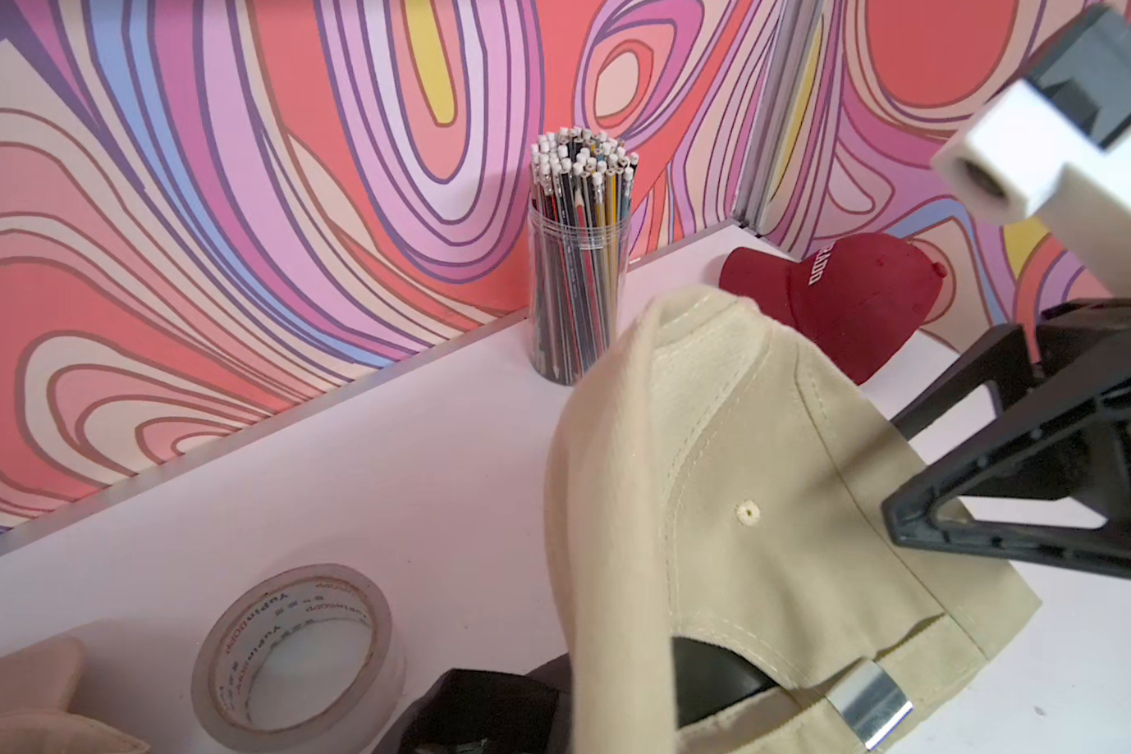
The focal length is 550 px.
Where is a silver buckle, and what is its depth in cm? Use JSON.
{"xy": [872, 706], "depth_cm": 17.7}
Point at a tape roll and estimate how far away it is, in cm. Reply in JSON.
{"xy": [298, 668], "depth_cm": 33.6}
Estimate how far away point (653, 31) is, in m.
0.546
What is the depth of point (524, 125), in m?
0.508
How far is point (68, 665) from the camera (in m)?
0.285
